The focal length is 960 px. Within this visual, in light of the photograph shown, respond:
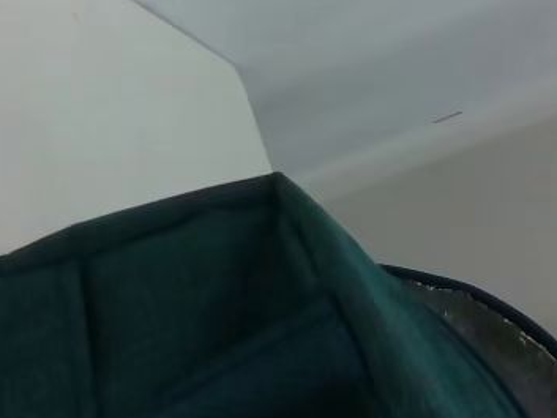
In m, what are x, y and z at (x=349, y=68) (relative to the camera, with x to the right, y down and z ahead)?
(0.072, -0.143, 0.974)

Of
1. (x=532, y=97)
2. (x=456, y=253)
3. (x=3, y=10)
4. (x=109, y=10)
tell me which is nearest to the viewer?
(x=3, y=10)

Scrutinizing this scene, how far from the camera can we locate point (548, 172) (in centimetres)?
154.4

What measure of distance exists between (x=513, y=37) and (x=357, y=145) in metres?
0.35

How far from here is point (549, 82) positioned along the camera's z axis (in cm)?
129.0

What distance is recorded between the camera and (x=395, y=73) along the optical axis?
1.04m

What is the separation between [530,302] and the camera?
1564 mm

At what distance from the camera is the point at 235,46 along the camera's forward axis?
82.3 cm

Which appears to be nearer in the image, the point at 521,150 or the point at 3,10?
the point at 3,10

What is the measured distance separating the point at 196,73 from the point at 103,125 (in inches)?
8.46

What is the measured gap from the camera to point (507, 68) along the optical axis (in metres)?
1.15

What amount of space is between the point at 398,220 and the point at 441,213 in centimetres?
6.9

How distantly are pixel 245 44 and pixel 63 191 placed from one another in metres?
0.38

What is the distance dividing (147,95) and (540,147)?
1.04 m

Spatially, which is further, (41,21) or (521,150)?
(521,150)

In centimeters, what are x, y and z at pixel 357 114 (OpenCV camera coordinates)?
(9.5, -11.4, 116.2)

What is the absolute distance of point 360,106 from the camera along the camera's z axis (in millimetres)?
1133

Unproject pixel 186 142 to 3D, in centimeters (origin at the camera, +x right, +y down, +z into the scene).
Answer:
(-6.5, -4.7, 67.8)

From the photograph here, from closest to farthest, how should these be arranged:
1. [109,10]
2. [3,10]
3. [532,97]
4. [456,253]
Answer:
1. [3,10]
2. [109,10]
3. [532,97]
4. [456,253]

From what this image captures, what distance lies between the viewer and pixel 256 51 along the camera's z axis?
0.85m

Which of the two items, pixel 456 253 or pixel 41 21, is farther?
pixel 456 253

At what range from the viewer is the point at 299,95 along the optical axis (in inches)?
40.04

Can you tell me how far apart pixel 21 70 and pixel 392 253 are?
118.7 centimetres
